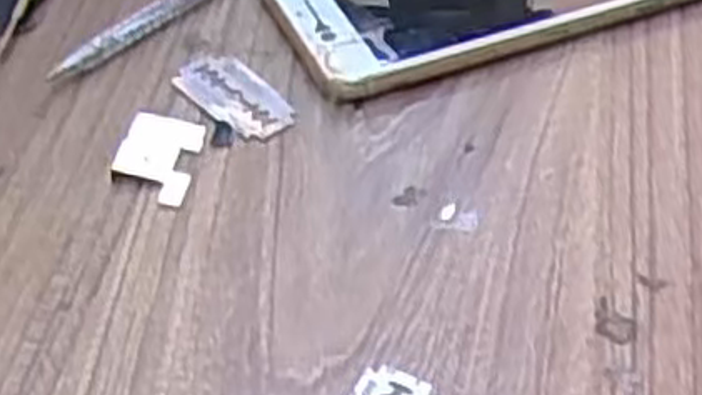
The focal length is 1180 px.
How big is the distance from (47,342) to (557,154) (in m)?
0.145

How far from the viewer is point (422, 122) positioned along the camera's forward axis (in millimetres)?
340

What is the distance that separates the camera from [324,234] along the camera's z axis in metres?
0.310

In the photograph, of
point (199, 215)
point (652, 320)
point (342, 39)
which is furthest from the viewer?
point (342, 39)

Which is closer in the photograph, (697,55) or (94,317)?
(94,317)

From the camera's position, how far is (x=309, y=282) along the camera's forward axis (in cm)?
29.7

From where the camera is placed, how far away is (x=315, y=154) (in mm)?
332

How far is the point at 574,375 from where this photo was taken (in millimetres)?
275

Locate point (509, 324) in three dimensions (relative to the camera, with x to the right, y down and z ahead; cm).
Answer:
(3.8, 3.0, 28.6)

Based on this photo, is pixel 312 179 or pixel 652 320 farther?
pixel 312 179

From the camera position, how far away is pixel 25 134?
1.121ft

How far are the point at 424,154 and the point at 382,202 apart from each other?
21 mm

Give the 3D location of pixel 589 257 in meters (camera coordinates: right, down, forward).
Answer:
(0.059, 0.015, 0.300)

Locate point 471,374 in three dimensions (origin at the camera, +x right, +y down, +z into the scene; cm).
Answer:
(2.8, 4.1, 27.6)

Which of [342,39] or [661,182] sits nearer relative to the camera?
[661,182]

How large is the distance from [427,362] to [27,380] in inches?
3.74

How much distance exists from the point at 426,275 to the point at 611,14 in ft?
0.385

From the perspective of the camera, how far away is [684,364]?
10.88 inches

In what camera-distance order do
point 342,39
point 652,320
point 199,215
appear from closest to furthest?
1. point 652,320
2. point 199,215
3. point 342,39

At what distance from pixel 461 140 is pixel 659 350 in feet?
0.278

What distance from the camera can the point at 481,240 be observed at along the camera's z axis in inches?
12.03

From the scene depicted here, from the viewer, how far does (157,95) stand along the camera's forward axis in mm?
351

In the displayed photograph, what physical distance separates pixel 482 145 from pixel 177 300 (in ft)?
0.318
